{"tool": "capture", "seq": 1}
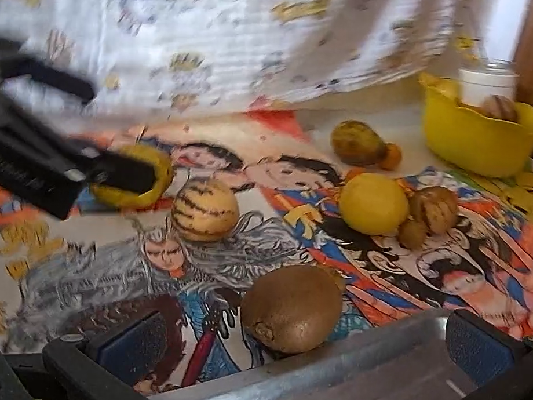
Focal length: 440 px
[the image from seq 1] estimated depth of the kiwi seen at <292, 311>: 10 inches
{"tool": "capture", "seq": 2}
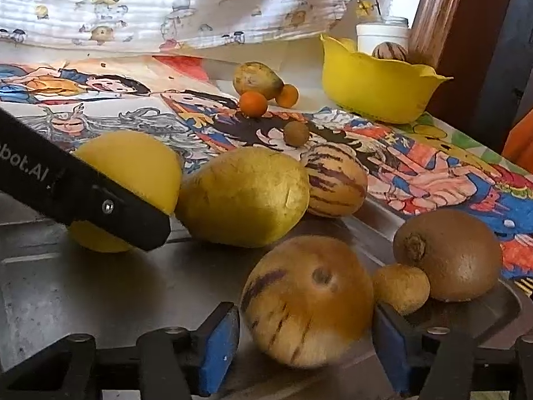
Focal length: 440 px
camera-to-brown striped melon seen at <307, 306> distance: 5 inches
